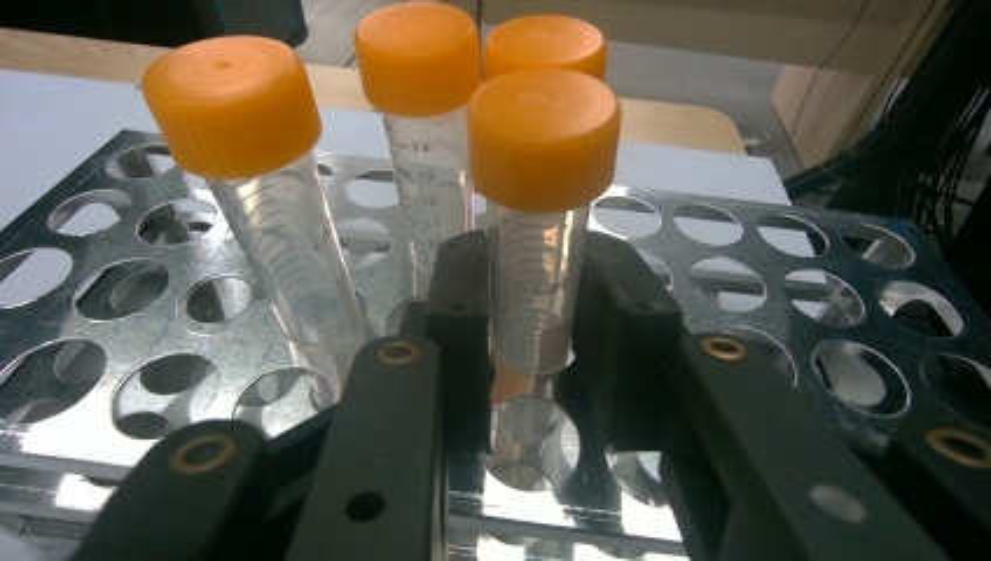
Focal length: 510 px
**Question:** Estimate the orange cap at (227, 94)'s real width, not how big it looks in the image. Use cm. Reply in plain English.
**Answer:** About 2.0 cm, judging by the image.

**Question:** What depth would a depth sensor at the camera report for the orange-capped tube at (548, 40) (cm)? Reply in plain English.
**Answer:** Estimated at 8.5 cm.

